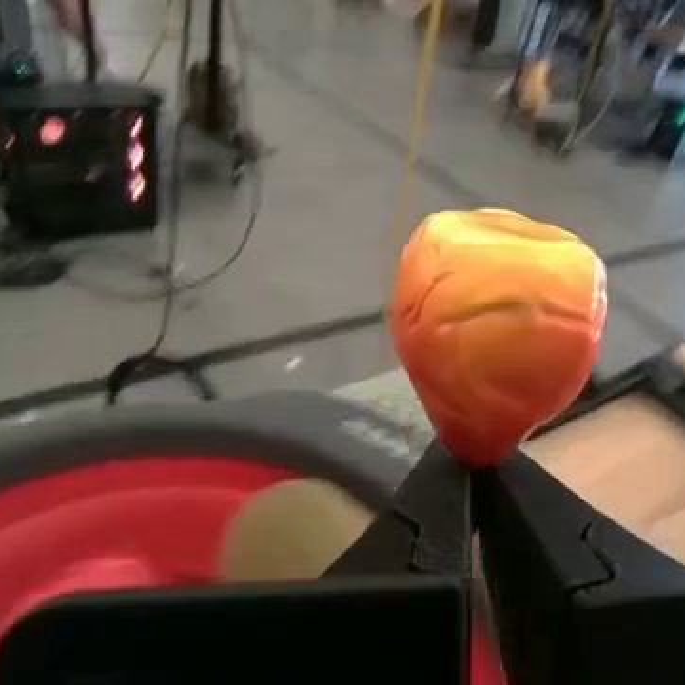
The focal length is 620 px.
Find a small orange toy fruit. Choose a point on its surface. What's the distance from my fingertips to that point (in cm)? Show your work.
Where the fingertips would meet: pixel (471, 456), depth: about 11.0 cm
Small orange toy fruit: pixel (499, 297), depth: about 8.2 cm
Ahead = object depth - fingertip depth = 8.2 - 11.0 = -2.8 cm
Right of the fingertips: about 0.1 cm
Down from the fingertips: about -2.6 cm
Straight-line distance = sqrt(ahead^2 + right^2 + down^2) = sqrt((-2.8)^2 + 0.1^2 + (-2.6)^2) = 3.8 cm
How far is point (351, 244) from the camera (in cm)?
264.8
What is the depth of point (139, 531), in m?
0.200
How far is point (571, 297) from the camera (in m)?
0.084
